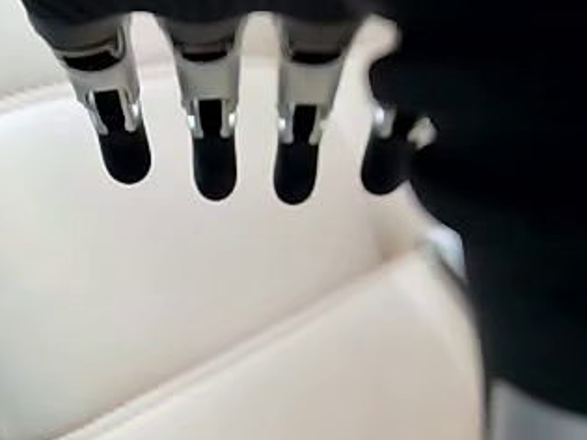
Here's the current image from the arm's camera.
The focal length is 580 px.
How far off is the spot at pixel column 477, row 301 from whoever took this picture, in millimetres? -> 63 mm
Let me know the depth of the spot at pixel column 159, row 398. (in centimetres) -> 29.8 cm
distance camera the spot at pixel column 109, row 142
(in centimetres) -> 17.5 cm
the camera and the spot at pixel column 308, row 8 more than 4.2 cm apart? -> yep
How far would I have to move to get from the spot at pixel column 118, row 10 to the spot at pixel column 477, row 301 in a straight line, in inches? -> 2.7 in
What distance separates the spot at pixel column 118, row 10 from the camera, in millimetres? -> 95 mm
